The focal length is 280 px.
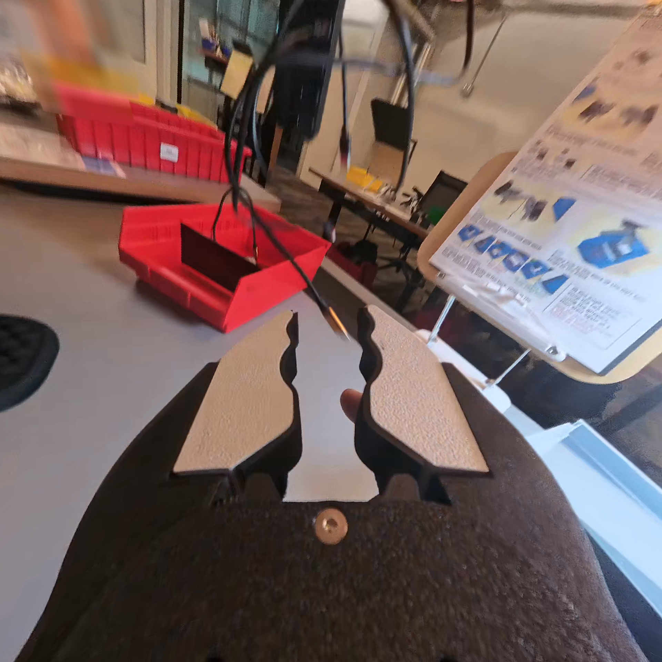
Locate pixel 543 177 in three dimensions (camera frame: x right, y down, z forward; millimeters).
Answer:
(320, -231, 417)

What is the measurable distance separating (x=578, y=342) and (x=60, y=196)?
0.939 metres

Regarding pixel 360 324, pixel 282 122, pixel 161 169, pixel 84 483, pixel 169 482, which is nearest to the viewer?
pixel 169 482

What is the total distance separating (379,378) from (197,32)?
20.564ft

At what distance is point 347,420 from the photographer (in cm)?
36.8

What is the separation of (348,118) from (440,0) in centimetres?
171.7

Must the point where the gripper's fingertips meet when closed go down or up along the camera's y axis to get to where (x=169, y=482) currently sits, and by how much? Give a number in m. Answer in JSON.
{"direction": "down", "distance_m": 0.041}

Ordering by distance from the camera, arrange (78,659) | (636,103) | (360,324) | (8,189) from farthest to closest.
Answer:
(8,189) > (636,103) > (360,324) > (78,659)

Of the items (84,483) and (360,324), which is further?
(84,483)

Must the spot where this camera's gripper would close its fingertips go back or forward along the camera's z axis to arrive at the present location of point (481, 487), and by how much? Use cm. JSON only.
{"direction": "back", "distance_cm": 8.5}

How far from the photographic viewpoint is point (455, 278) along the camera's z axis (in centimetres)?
45.8

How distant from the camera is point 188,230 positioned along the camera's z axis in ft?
1.541

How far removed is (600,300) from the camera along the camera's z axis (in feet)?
1.194

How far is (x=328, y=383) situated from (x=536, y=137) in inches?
19.64

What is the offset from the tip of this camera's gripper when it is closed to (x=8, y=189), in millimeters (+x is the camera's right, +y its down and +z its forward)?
(-599, -255, 372)

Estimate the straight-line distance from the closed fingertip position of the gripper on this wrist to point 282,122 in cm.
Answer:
25.1

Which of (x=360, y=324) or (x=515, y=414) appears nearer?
(x=360, y=324)

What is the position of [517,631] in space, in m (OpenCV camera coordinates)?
(0.026, 0.042, 0.039)

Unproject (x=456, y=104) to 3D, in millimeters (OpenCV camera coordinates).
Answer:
(1819, -3281, 4032)

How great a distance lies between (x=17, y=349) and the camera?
0.272 meters

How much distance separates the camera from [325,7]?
0.677 ft

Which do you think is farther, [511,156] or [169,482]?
[511,156]

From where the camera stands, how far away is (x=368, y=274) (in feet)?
7.557

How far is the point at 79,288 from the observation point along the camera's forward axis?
38.8 centimetres

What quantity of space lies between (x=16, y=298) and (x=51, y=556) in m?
0.312

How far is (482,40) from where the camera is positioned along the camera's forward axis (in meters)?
3.705

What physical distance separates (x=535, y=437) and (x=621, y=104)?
0.475 metres
